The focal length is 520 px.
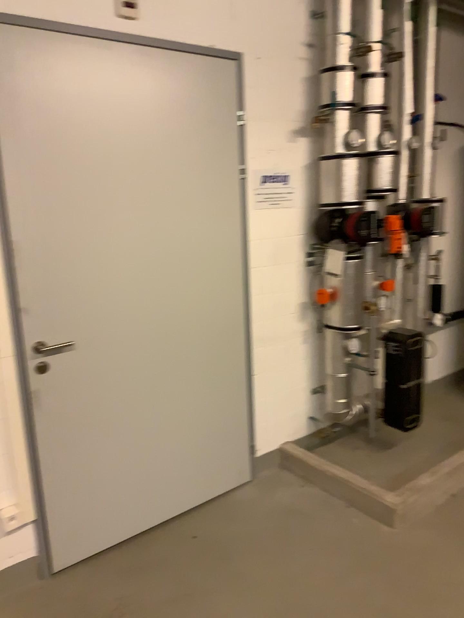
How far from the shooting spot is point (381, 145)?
9.96ft

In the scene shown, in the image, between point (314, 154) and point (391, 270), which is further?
point (391, 270)

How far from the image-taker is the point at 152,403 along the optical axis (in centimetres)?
244

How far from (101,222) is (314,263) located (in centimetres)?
135

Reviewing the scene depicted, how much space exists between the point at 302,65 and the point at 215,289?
131 cm

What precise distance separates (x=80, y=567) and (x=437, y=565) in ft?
5.08

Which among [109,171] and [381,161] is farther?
[381,161]

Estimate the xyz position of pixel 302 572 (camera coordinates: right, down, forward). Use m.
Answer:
(0.30, 1.15, 2.19)

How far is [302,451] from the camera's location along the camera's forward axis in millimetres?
2955

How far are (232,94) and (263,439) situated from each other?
1.87 metres

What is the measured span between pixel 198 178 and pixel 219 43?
0.64m

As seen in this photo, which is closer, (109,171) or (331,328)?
(109,171)

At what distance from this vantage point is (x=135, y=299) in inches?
91.0

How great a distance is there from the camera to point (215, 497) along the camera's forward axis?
2.74m

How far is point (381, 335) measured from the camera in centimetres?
308

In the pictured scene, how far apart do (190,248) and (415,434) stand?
2038mm

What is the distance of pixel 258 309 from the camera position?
110 inches

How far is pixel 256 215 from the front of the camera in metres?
2.69

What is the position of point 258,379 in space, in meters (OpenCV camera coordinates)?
(0.15, 0.43, 2.87)

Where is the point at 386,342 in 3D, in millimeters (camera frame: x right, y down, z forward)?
(915, 239, 3027)

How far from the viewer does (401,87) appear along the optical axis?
119 inches

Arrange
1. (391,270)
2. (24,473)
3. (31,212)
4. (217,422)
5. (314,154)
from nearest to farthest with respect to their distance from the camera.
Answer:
(31,212), (24,473), (217,422), (314,154), (391,270)

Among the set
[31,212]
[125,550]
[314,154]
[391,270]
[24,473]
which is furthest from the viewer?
[391,270]
